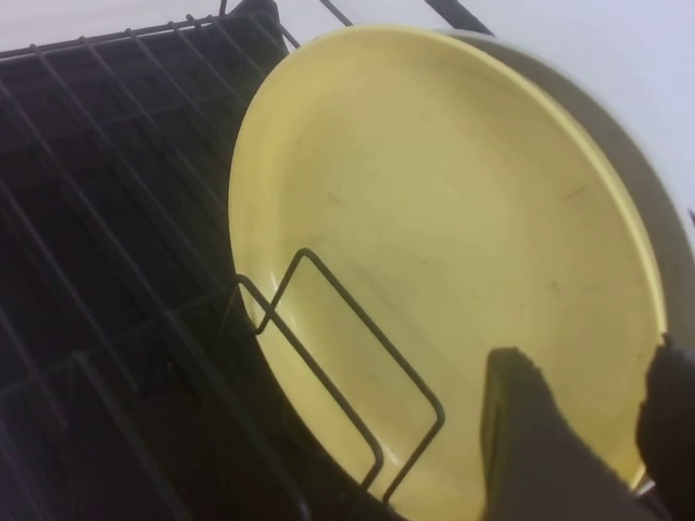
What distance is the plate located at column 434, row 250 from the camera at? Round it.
9in

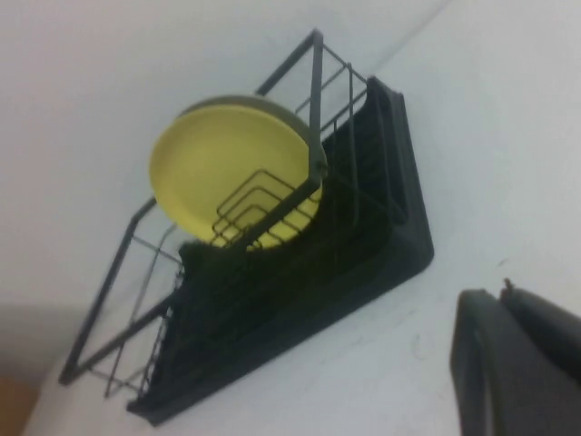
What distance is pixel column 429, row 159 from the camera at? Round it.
21in

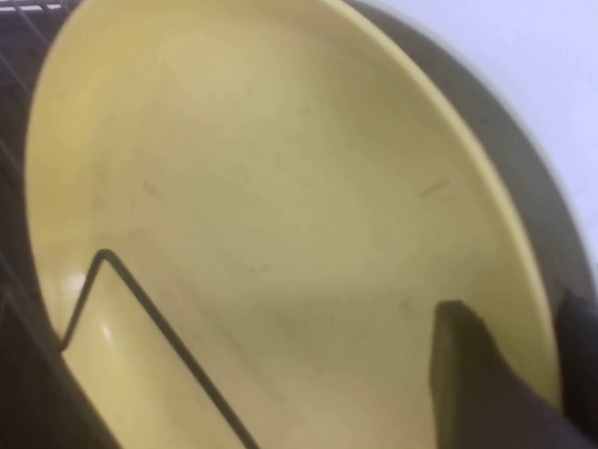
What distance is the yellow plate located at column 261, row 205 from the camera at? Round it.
6in

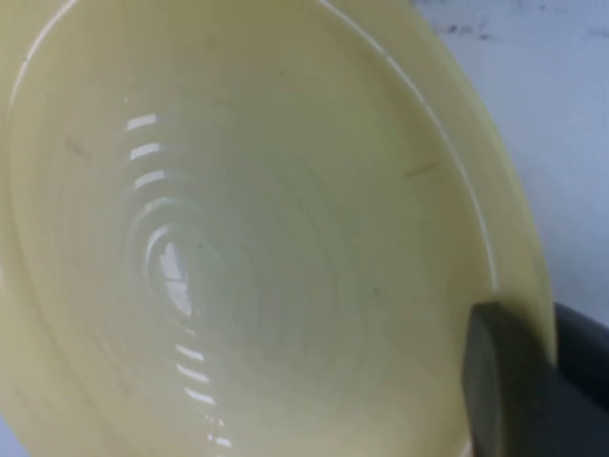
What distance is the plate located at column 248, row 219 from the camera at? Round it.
6in

